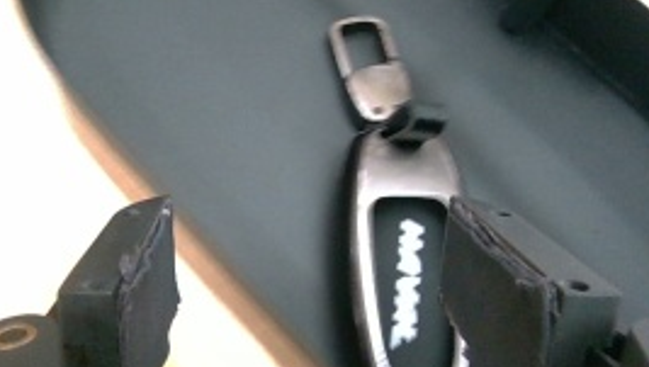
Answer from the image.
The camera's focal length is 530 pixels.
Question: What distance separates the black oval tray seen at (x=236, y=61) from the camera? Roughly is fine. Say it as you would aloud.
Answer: Nineteen centimetres

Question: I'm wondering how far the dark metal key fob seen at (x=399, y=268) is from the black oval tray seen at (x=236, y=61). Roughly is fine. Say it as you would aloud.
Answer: Nine centimetres

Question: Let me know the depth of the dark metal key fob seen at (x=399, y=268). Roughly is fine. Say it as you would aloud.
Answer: Fifteen centimetres

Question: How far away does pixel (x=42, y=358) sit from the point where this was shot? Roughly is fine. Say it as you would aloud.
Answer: Six centimetres

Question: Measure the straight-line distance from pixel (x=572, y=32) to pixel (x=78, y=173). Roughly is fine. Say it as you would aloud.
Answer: Eighteen centimetres

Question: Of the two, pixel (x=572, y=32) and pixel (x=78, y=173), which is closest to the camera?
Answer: Pixel (x=78, y=173)

